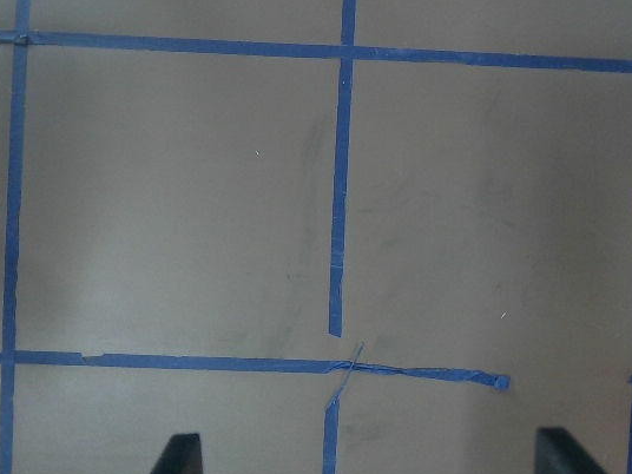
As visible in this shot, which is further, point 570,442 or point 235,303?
point 235,303

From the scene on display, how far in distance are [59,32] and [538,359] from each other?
1.437 ft

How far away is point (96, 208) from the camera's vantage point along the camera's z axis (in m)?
0.41

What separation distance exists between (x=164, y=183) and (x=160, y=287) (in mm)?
78

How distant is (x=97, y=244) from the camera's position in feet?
1.35

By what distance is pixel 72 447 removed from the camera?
0.41 meters

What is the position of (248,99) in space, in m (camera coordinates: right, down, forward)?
(-0.051, -0.103, 0.413)

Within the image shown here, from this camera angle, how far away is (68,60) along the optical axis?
0.41m

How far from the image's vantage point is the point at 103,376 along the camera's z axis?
16.33 inches

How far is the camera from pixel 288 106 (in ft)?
1.36

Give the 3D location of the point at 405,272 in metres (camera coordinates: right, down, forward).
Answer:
(0.068, 0.027, 0.417)

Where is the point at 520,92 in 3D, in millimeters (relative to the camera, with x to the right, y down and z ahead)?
(156, -110, 416)

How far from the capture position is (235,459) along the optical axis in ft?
1.37

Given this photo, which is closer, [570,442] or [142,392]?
[570,442]

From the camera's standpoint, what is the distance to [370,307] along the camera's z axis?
1.368 ft

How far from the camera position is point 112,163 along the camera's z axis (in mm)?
412

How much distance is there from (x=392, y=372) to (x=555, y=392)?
0.13 meters

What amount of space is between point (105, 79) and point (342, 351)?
0.889ft

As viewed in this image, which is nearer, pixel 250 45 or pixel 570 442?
pixel 570 442

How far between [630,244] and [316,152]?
252mm

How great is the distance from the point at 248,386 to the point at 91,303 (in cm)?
13.4
